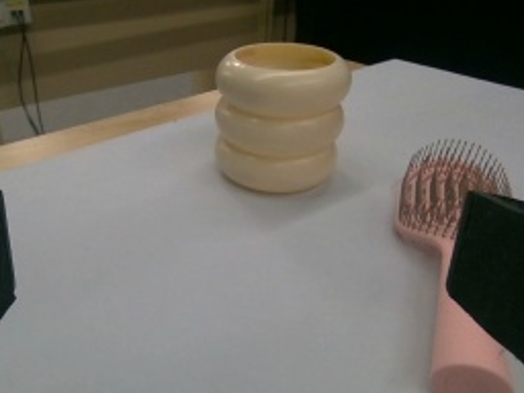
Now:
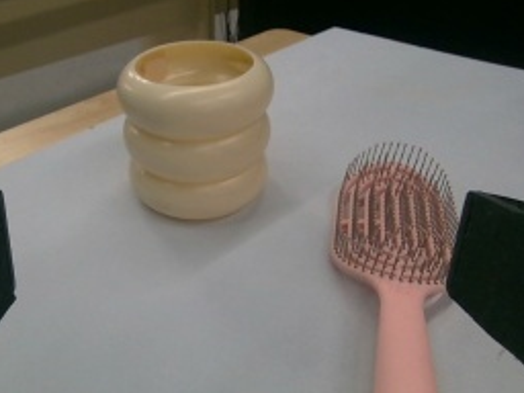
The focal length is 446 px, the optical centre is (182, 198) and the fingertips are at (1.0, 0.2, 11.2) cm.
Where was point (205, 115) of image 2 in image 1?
[291, 96]
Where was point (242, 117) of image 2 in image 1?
[322, 102]
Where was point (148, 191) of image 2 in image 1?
[232, 164]
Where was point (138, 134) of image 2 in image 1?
[228, 113]
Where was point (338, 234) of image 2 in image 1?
[402, 211]
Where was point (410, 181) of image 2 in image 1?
[469, 173]
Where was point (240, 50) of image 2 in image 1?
[321, 51]
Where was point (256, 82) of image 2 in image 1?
[337, 75]
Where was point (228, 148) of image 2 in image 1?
[307, 128]
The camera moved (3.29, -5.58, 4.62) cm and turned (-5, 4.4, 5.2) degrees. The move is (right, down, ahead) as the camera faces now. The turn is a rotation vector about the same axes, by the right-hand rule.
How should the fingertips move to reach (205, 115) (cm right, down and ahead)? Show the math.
In image 1: (291, 96)
Lens distortion: small
Corrected for the turn = (291, 96) rotated by (5, -4.4, -5.2) degrees = (246, 48)
Disparity in y = 48 - 115 = -67 px
Pixels from centre = 48 - 198 = -150 px
Depth = (focal length * move down - pixels from centre * move ahead) / disparity = (446 * (-5.58) - (-150) * 4.62) / (-67) = (-2488.68 - (-693)) / (-67) = -1795.68 / (-67) = 26.8 cm
Right of the camera = (x - centre x) * depth / focal length = (205 - 182) * 26.8 / 446 = 1.4 cm
Down from the camera = (y - centre y) * depth / focal length = (115 - 198) * 26.8 / 446 = -5.0 cm
From the fingertips = (right, down, depth) - fingertips = (1.4, -5.0, 26.8) - (1.0, 0.2, 11.2) = (0.4, -5.2, 15.6) cm
If I closed now, would that point be between the fingertips? no
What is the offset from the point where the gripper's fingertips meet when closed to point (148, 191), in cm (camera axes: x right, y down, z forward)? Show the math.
In image 1: (232, 164)
Lens distortion: small
Corrected for the turn = (232, 164) rotated by (5, -4.4, -5.2) degrees = (193, 122)
Disparity in y = 122 - 191 = -69 px
Pixels from centre = 122 - 198 = -76 px
Depth = (focal length * move down - pixels from centre * move ahead) / disparity = (446 * (-5.58) - (-76) * 4.62) / (-69) = (-2488.68 - (-351.12)) / (-69) = -2137.56 / (-69) = 31.0 cm
Right of the camera = (x - centre x) * depth / focal length = (148 - 182) * 31.0 / 446 = -2.4 cm
Down from the camera = (y - centre y) * depth / focal length = (191 - 198) * 31.0 / 446 = -0.5 cm
From the fingertips = (right, down, depth) - fingertips = (-2.4, -0.5, 31.0) - (1.0, 0.2, 11.2) = (-3.4, -0.7, 19.8) cm
If I closed now, would that point be between the fingertips? no
